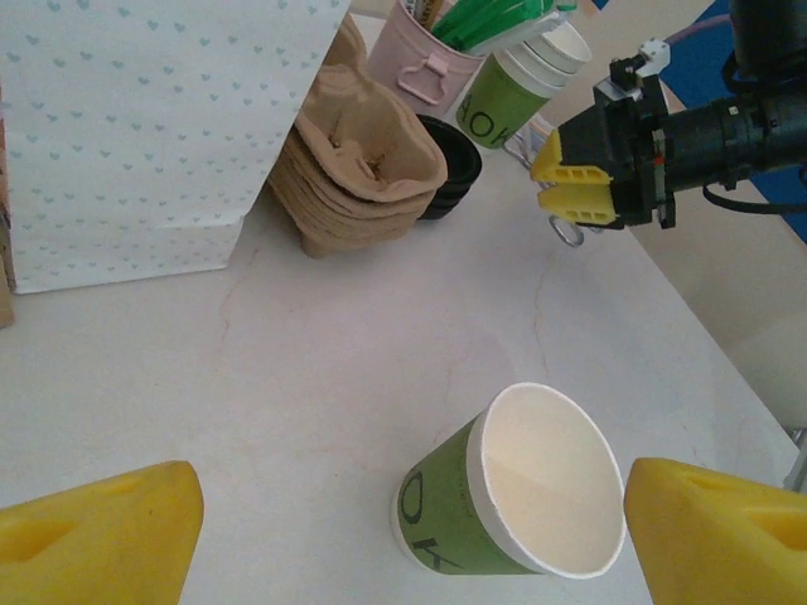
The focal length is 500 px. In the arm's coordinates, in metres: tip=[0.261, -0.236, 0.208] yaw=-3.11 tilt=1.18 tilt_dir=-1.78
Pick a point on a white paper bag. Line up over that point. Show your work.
White paper bag: at (149, 110)
Spot straight below the gripper: (207, 604)
Gap right in the image ≈ -0.085 m
Gap up in the image ≈ 0.151 m
Image right, in the arm's axes = (cos(yaw), sin(yaw)) = (cos(-3.11), sin(-3.11)) = (-1.000, -0.032)
Image up, in the arm's axes = (-sin(yaw), cos(yaw)) = (0.032, -1.000)
Move = gap right * image right + gap up * image up = -0.085 * (-1.000, -0.032) + 0.151 * (0.032, -1.000) = (0.090, -0.148) m
Target = tip + move = (0.261, -0.236) + (0.090, -0.148) = (0.351, -0.384) m
Length of the move = sqrt(0.090^2 + (-0.148)^2) = 0.173 m
Already lined up (within 0.02 m)? 0.173 >= 0.02, so no
